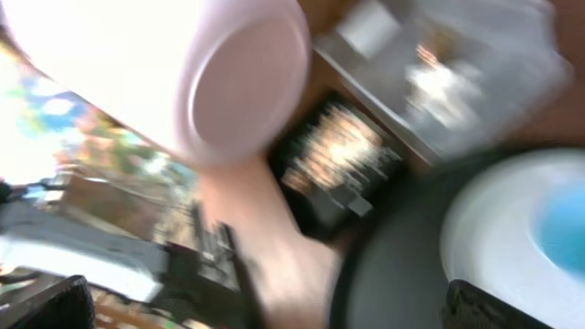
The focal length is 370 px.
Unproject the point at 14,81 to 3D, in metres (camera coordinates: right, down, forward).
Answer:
(-1.608, -0.477, 1.991)

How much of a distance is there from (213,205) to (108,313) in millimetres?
1715

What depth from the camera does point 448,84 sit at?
1.600 ft

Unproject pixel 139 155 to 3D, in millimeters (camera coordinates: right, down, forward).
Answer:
(-1118, -66, 2611)

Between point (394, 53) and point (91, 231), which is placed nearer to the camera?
point (91, 231)

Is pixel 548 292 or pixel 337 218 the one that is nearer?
pixel 548 292

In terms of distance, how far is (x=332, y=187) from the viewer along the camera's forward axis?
58.9 cm

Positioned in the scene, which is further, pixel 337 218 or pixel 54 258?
pixel 337 218

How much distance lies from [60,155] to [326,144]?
7.409 feet

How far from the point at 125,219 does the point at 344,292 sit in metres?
2.51

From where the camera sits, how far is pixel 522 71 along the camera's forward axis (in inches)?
18.71

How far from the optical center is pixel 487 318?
0.262ft

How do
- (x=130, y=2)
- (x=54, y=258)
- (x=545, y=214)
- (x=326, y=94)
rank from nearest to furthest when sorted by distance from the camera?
(x=130, y=2)
(x=545, y=214)
(x=54, y=258)
(x=326, y=94)

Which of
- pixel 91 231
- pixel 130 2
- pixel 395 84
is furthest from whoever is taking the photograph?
pixel 395 84

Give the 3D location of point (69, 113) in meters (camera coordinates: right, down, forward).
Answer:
(-1.411, -0.322, 2.216)

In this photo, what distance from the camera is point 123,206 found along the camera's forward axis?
8.546 feet

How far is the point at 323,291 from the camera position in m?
0.50

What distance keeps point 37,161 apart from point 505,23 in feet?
8.44

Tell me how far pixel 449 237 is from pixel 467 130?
0.503 ft

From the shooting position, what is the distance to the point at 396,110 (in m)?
0.58

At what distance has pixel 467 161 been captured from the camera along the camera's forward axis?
45.3 cm

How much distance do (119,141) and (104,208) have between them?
49.3 cm

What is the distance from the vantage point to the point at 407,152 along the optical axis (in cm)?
52.6
